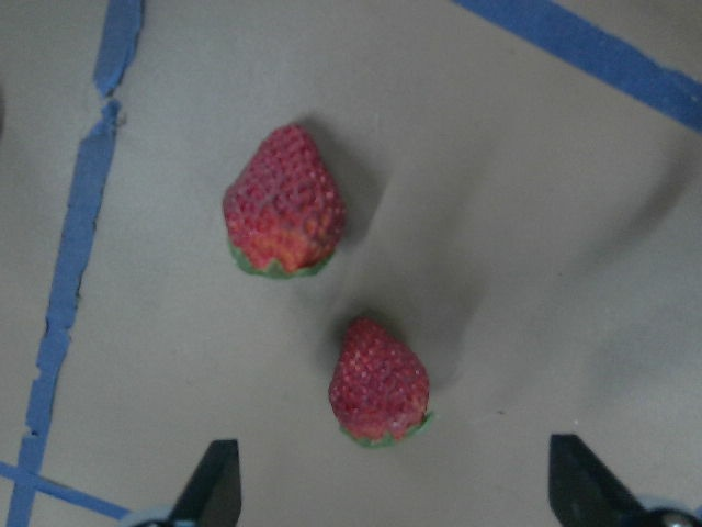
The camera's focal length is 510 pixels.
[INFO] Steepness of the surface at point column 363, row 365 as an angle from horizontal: 52 degrees
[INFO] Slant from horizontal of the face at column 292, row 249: 14 degrees
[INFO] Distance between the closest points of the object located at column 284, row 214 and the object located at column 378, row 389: 2.9cm
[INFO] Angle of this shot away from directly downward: 28 degrees
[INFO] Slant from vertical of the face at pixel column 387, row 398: 51 degrees
